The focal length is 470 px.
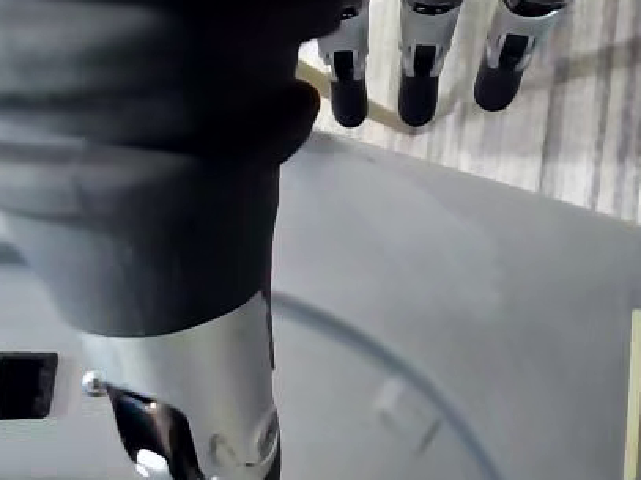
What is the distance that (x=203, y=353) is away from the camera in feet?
0.172

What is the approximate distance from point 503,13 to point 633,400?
0.232m

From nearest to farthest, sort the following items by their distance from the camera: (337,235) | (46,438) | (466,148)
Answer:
(46,438) < (337,235) < (466,148)

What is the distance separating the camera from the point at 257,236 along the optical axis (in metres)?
0.056

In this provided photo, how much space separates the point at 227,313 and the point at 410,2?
0.338 feet

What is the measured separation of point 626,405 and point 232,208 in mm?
275

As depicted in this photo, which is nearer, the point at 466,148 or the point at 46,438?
the point at 46,438

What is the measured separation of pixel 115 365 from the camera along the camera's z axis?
2.11 inches

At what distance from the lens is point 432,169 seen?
0.186m

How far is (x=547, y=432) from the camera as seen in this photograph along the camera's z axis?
0.700ft

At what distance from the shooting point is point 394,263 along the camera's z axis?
0.572ft

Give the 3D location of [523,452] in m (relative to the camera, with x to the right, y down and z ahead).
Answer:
(0.090, 0.095, 0.206)

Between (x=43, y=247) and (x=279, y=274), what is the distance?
0.353ft

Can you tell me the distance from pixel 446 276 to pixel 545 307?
6.3 centimetres

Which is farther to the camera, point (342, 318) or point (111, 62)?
point (342, 318)

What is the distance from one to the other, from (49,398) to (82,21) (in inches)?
4.69

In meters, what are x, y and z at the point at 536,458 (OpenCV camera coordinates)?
(0.098, 0.099, 0.210)

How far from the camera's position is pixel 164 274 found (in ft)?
0.163

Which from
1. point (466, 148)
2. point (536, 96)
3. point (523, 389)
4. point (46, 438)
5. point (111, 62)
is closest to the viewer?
point (111, 62)

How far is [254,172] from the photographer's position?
0.051 m

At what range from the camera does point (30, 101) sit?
4.3cm

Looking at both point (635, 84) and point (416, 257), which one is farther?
point (635, 84)

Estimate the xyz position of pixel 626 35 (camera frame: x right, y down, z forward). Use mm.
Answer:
(287, -193, 421)
